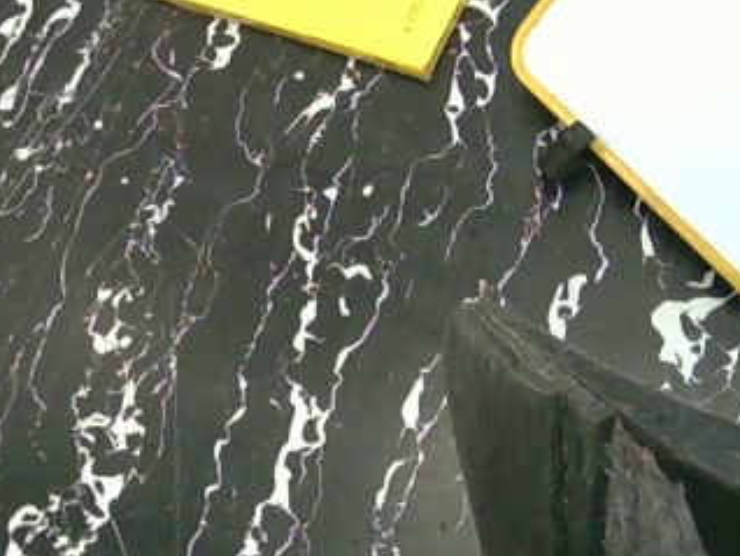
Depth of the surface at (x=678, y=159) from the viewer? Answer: 44 centimetres
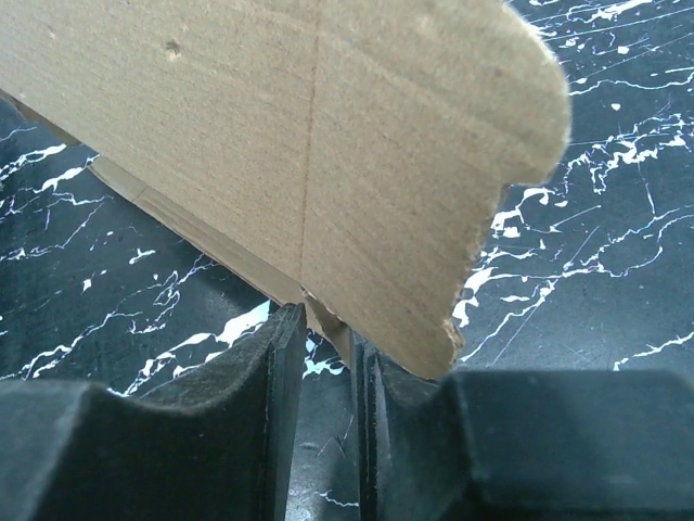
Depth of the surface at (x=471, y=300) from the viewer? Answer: 20 centimetres
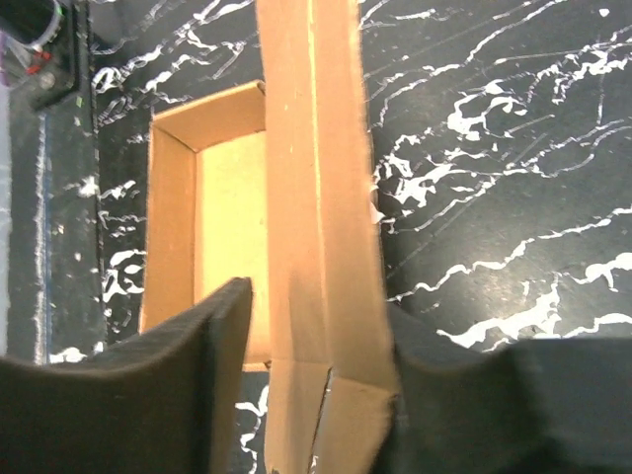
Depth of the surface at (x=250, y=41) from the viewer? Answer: 33 centimetres
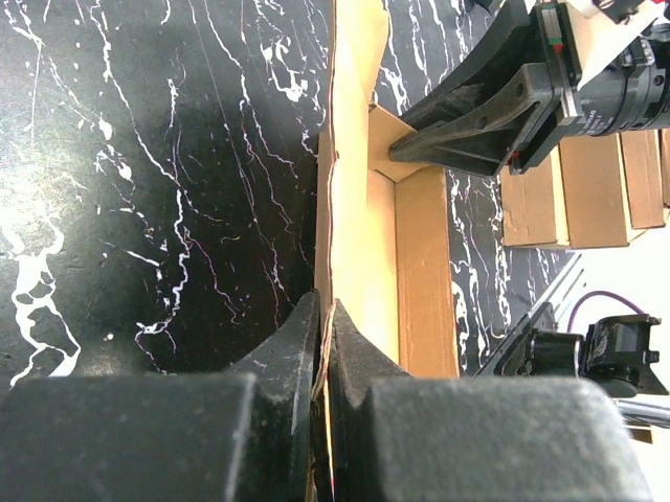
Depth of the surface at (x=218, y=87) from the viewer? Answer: 25 centimetres
